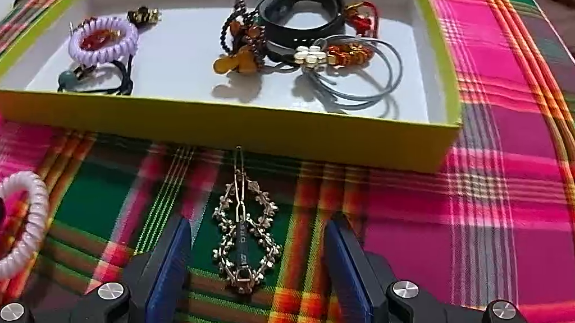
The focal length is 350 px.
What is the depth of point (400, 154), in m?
0.14
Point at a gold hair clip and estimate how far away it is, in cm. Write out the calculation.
Pixel: (246, 238)
Edge pixels: (215, 222), (273, 222)
Span in the image = 273 - 215 = 58 px
Real span ≈ 2.4 cm
Depth = focal length × real span / span in the image = 350 × 2.4 / 58 = 14.5 cm
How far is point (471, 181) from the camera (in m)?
0.14
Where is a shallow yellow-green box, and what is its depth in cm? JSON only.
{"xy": [201, 120], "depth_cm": 14.9}
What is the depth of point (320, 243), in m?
0.13
